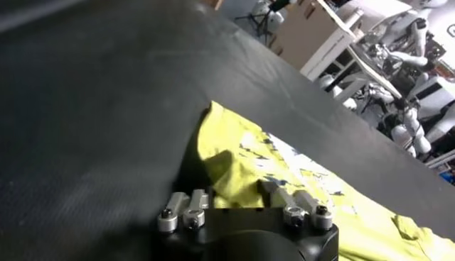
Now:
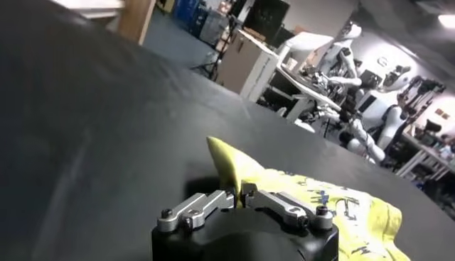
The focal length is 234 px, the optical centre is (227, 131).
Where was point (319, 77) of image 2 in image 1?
[379, 50]
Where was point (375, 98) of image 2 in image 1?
[440, 87]
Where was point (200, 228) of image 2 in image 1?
on the gripper
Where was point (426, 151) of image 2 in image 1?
out of view
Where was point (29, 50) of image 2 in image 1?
[194, 63]
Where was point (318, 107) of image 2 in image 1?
[370, 85]
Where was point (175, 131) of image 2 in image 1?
[302, 148]
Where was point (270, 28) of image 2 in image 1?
out of view
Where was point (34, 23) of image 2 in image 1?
[181, 23]
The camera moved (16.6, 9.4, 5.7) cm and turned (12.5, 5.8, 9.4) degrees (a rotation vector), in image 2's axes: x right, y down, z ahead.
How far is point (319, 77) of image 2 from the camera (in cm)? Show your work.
Match in image 1: (379, 50)
Lens distortion: small
Corrected for the turn = (379, 50) rotated by (-12.5, -5.8, -9.4) degrees = (331, 88)
Shift in x = 331 - 319 = 12 px
Pixels from centre = 331 - 227 = 104 px
Depth = (focal length * move right - pixels from centre * move ahead) / shift = (234 * 16.6 - 104 * 5.7) / 12 = (3884.4 - 592.8) / 12 = 3291.6 / 12 = 274.3 cm
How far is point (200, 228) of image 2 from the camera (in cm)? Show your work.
Match in image 1: it moves with the camera, so can't triangulate
Estimated depth ≈ 15.1 cm
